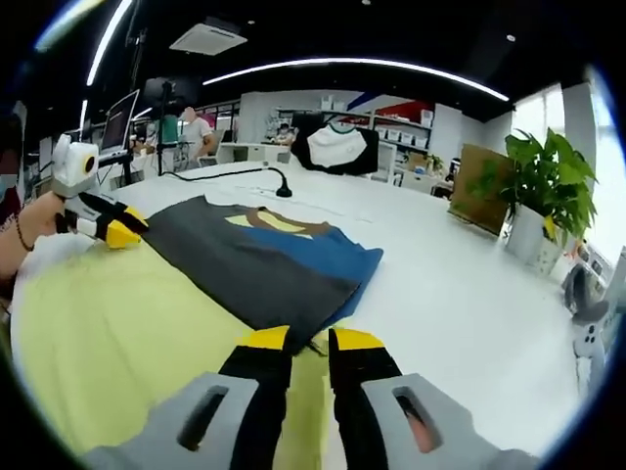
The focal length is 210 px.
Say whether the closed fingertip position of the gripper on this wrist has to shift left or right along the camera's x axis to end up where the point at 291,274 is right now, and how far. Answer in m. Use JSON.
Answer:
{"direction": "left", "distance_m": 0.030}

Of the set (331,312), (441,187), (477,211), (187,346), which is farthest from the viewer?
(441,187)

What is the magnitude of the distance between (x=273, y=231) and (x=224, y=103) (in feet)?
23.537

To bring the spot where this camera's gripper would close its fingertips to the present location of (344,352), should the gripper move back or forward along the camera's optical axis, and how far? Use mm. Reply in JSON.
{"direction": "back", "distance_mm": 45}

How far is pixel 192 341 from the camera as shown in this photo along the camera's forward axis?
11.6 cm

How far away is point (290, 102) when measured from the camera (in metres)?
4.999

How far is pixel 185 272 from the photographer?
17.9cm

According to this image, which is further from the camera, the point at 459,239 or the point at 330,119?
the point at 330,119

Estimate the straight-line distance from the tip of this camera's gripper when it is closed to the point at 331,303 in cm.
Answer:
3.5

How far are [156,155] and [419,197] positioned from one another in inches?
87.77

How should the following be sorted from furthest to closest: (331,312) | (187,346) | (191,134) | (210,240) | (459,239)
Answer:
(191,134), (459,239), (210,240), (331,312), (187,346)

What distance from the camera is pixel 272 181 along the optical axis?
60.9 cm

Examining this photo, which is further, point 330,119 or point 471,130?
point 330,119

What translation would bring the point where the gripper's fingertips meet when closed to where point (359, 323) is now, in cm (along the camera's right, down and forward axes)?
(2.9, 2.0, 3.1)

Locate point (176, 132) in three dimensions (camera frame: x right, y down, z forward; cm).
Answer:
(-122.0, -92.3, 141.8)

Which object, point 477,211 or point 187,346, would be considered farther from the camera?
point 477,211

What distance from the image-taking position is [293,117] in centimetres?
358.1

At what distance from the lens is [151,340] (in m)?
0.103

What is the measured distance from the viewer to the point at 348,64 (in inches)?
129.98

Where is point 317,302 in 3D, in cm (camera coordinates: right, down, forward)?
(0.5, 5.5, 16.3)

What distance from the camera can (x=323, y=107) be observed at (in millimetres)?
4621

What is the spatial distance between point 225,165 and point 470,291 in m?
0.986

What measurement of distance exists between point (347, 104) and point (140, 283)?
5.671 meters

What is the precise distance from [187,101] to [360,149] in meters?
1.910

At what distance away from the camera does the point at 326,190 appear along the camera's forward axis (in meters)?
0.580

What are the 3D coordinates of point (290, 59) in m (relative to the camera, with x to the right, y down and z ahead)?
(-0.413, -3.473, 2.991)

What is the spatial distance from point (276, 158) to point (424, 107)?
12.247ft
